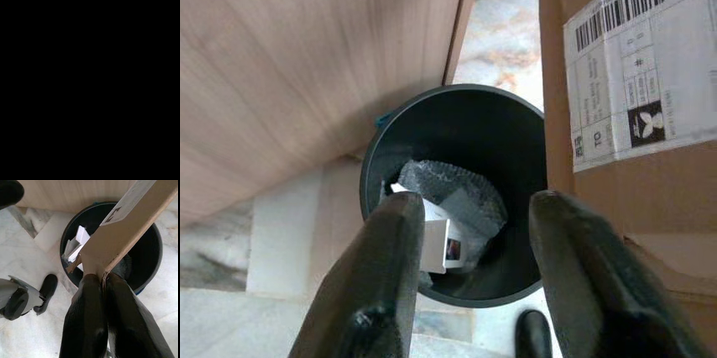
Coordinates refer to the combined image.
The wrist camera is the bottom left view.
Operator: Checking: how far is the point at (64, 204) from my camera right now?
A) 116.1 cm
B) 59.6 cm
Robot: B
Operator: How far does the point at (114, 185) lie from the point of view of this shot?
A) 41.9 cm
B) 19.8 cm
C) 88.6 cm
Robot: A
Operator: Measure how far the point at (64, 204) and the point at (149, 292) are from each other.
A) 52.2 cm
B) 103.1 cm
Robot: A
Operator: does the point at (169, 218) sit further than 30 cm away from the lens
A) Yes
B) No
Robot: A
